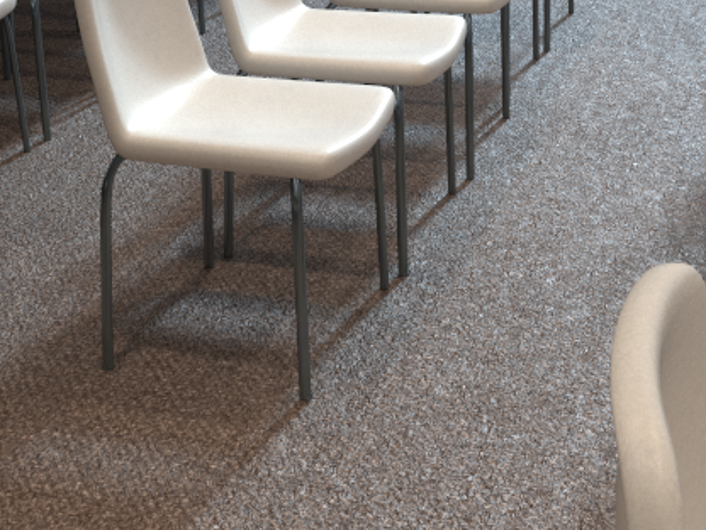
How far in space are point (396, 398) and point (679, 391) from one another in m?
1.62

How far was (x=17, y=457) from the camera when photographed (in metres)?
2.62

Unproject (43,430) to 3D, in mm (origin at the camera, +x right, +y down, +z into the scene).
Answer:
(-564, 299, 2709)

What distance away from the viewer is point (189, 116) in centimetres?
292

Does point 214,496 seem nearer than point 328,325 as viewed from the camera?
Yes

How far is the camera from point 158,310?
3161 mm

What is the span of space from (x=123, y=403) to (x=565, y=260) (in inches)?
43.5

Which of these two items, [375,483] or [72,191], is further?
[72,191]

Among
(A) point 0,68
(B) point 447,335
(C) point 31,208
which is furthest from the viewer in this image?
(A) point 0,68

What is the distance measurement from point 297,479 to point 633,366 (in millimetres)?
1598

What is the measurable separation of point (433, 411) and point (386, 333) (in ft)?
1.08

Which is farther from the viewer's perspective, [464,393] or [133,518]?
[464,393]

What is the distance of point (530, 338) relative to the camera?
302 centimetres

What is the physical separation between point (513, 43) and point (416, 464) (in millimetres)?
2686

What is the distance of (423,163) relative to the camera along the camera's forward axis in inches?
156

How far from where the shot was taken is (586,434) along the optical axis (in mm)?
2680

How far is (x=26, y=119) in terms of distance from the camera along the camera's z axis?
13.3ft

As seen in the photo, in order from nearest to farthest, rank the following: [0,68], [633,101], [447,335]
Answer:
[447,335], [633,101], [0,68]

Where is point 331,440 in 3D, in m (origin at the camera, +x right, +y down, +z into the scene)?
(-0.04, 0.31, 2.67)

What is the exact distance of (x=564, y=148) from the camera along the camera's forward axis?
4042 mm

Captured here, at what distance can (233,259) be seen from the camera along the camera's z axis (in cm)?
340

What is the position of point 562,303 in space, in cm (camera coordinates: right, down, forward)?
(44, 8, 317)

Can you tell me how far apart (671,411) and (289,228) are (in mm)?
2411
